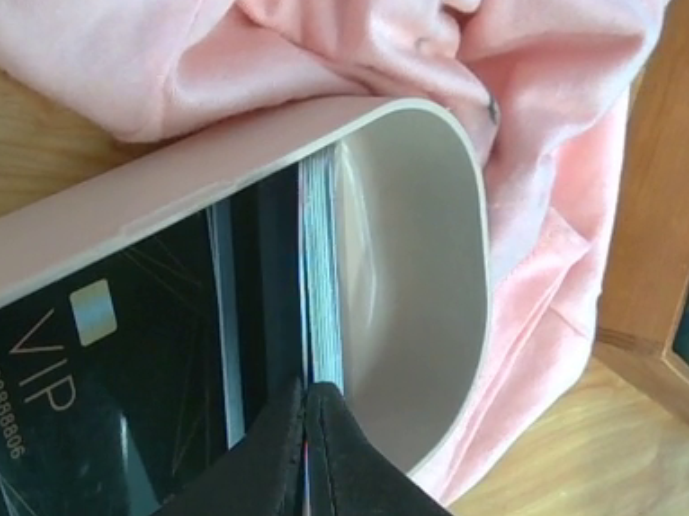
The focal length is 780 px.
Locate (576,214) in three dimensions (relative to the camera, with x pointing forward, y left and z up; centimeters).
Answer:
(29.3, -8.6, 1.6)

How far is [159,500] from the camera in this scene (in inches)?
6.37

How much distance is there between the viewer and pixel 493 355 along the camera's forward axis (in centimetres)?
27.9

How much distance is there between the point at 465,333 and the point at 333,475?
134mm

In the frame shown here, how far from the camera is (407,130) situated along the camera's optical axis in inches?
7.65

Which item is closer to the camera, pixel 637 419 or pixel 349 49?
pixel 349 49

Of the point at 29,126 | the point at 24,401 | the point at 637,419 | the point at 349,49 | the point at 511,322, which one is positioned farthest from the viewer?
the point at 637,419

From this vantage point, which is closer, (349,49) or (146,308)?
(146,308)

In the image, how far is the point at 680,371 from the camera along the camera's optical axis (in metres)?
0.354

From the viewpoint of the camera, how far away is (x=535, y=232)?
0.769ft

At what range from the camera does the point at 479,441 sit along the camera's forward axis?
0.287 metres

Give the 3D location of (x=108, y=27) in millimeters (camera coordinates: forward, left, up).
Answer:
(145, 44, 43)

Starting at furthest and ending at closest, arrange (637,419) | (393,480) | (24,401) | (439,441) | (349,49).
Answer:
(637,419) → (439,441) → (349,49) → (24,401) → (393,480)

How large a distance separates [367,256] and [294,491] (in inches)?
5.48

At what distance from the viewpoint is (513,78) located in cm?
21.8

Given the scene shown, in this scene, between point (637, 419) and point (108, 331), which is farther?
point (637, 419)

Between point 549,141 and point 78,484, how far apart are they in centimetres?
14.8

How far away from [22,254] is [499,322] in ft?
0.638

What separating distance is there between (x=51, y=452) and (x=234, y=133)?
0.238ft

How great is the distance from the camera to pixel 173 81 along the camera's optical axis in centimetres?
15.5

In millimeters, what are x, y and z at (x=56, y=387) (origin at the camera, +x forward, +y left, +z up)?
(138, 52, -24)

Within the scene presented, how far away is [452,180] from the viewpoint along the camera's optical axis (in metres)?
0.203

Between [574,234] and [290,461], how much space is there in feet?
0.717
